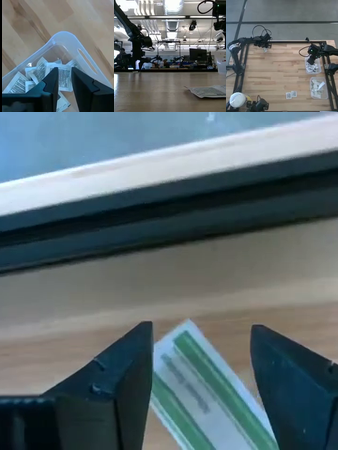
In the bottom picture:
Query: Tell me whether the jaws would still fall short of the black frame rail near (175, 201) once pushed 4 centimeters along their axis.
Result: no
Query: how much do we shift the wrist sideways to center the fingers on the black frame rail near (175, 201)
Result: 1.1 centimeters left to line up with the black frame rail near (175, 201).
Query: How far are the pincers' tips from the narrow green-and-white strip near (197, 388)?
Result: Something like 2.5 centimeters.
